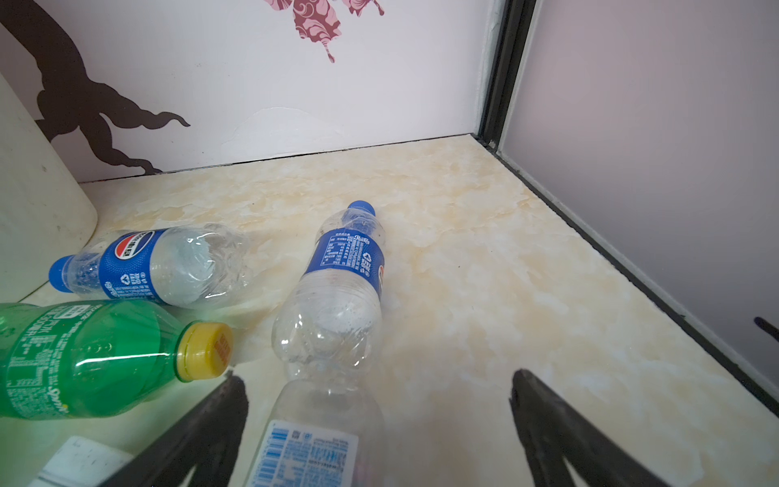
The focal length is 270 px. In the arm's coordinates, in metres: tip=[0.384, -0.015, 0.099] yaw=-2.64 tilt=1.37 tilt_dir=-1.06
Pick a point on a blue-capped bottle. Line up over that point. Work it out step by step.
Blue-capped bottle: at (328, 320)
Spot straight below the gripper: (383, 465)
Gap right in the picture ~ -0.026 m
Gap up in the picture ~ 0.045 m
Picture right, in the arm's axes = (cos(yaw), sin(yaw)) = (cos(-2.64), sin(-2.64)) = (-0.877, -0.481)
Picture up, in the arm's axes = (-sin(yaw), cos(yaw)) = (0.481, -0.877)
Move = gap right * picture right + gap up * picture up = -0.026 * (-0.877, -0.481) + 0.045 * (0.481, -0.877) = (0.044, -0.027) m
Target = tip + move = (0.384, -0.015) + (0.044, -0.027) = (0.428, -0.042) m
Length of the move = sqrt(0.044**2 + (-0.027)**2) = 0.052 m
Lined up before moving (within 0.02 m)? 0.052 >= 0.02, so no
